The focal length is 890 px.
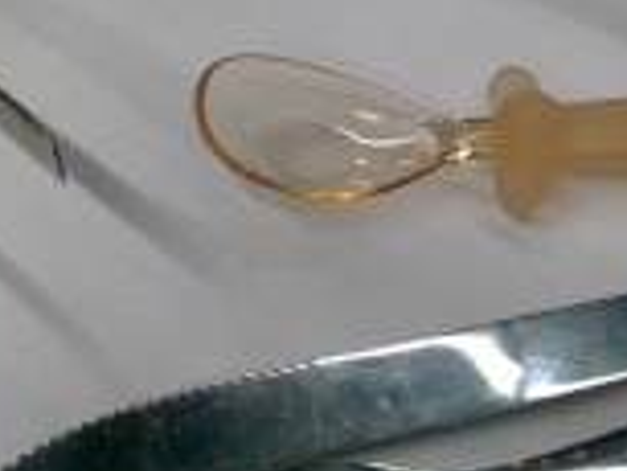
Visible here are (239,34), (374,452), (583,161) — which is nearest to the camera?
(374,452)

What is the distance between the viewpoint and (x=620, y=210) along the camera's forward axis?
148 mm

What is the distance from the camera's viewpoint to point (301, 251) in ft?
0.480

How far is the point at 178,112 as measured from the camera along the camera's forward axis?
16.6 cm

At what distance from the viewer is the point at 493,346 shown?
0.436 ft

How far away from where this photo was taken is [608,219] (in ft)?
0.483

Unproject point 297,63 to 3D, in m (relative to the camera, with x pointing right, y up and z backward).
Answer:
(-0.003, 0.033, -0.171)

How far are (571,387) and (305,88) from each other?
74 millimetres

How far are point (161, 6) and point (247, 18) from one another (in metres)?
0.019

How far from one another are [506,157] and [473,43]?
3.3cm

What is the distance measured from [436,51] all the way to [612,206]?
0.046m

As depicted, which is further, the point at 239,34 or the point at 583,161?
the point at 239,34

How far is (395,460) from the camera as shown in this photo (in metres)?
0.125

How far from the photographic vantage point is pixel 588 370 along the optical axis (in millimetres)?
129

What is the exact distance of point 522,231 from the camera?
14.7cm

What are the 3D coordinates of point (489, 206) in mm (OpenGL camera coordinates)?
(29, 5, -150)

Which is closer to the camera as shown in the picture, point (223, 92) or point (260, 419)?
point (260, 419)

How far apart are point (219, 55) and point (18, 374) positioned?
7.3cm

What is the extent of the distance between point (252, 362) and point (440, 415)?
2.9 centimetres

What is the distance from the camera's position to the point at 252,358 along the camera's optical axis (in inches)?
5.34

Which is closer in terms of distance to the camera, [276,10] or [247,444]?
[247,444]

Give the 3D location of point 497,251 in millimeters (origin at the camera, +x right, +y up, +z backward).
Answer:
(30, -3, -144)

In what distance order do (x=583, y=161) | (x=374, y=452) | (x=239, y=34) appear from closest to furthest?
(x=374, y=452), (x=583, y=161), (x=239, y=34)
